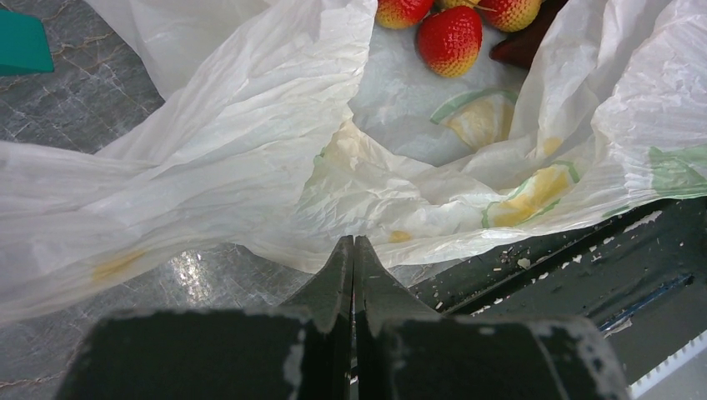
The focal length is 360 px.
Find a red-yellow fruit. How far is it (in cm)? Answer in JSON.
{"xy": [450, 29], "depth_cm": 19.9}
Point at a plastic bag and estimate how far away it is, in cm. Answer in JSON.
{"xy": [214, 177], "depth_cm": 13.9}
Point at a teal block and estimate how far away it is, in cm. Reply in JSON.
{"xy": [25, 56], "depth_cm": 16.3}
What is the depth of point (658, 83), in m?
0.169
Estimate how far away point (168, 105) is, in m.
0.137
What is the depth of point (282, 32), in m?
0.135
